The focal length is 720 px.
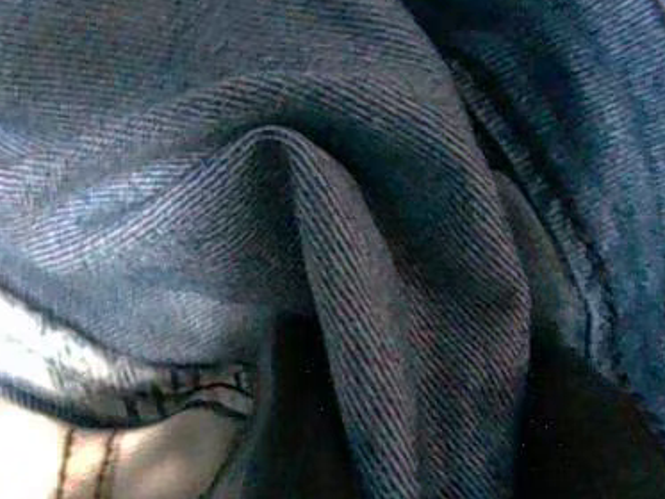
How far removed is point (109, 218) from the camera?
0.285 feet

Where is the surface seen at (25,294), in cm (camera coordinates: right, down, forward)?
(-4.2, 0.6, 10.1)

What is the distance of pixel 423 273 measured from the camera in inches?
2.90

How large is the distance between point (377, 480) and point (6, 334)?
63 millimetres

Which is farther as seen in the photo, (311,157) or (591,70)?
(591,70)

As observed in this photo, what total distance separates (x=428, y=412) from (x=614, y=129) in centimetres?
5.1

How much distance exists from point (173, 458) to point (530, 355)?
5.5cm

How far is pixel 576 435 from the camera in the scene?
0.064m

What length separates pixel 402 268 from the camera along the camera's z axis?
74mm

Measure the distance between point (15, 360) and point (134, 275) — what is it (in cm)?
2.6

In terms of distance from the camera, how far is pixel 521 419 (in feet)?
0.232

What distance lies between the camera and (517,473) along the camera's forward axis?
0.068m

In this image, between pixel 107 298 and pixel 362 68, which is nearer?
pixel 362 68

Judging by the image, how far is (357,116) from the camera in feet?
0.238

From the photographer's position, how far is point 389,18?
0.079 meters

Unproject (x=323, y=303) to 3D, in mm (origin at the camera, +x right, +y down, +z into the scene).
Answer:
(-1, 5, 68)

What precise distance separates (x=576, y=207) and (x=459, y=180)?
27 mm

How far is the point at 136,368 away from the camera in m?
0.102

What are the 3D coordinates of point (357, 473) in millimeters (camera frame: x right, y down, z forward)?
(2, 20, 64)
